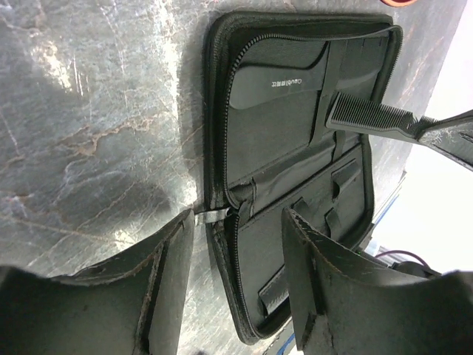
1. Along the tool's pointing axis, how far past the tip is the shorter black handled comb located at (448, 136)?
about 12.5 cm
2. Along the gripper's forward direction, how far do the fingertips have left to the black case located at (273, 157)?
about 5.2 cm
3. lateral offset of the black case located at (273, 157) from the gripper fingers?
right 2.4 cm
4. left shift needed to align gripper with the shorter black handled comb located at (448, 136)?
no
